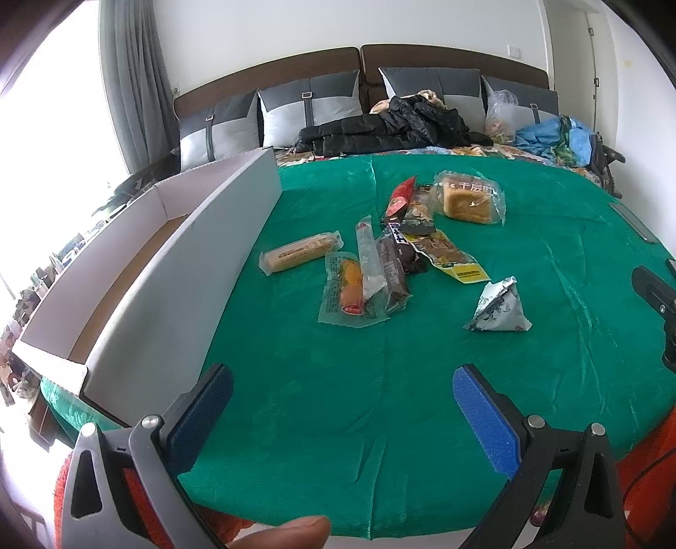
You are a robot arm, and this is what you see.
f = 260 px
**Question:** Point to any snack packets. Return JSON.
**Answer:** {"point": [372, 270]}

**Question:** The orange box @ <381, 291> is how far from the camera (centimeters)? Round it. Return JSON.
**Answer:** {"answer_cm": null}

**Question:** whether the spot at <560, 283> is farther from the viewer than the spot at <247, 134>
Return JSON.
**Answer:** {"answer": false}

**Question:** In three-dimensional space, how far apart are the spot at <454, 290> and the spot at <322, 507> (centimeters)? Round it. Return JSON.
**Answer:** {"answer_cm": 22}

